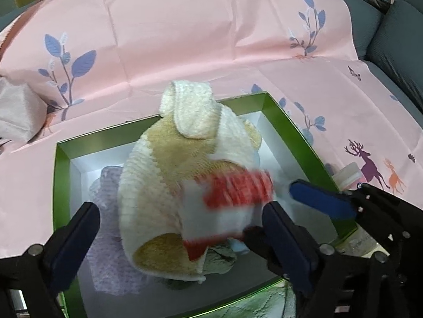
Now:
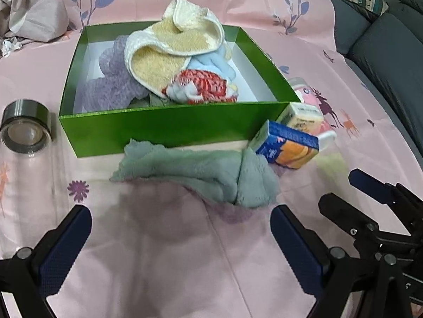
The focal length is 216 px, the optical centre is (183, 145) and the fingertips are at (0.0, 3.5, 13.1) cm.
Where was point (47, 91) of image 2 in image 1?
[42, 230]
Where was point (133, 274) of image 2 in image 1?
out of view
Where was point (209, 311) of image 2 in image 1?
out of view
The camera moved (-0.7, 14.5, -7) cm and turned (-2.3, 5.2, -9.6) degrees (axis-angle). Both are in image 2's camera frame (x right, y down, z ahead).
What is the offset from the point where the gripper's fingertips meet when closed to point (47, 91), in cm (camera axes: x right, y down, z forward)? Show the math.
In image 1: (42, 230)
Lens distortion: too large to triangulate
Estimated depth ≈ 26.6 cm
Right of the camera ≈ -20.0 cm
Down from the camera ≈ -8.0 cm
Offset = (right, down, depth) - fingertips = (-20.0, -8.0, 26.6) - (0.0, 3.5, 13.1) = (-20.0, -11.5, 13.5) cm
Between the fingers? no
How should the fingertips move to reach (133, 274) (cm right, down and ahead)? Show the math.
In image 1: out of view, so can't triangulate
Estimated depth ≈ 16.0 cm
Right of the camera ≈ -4.4 cm
Down from the camera ≈ 11.1 cm
Offset = (right, down, depth) - fingertips = (-4.4, 11.1, 16.0) - (0.0, 3.5, 13.1) = (-4.4, 7.6, 2.9) cm
Between the fingers? no
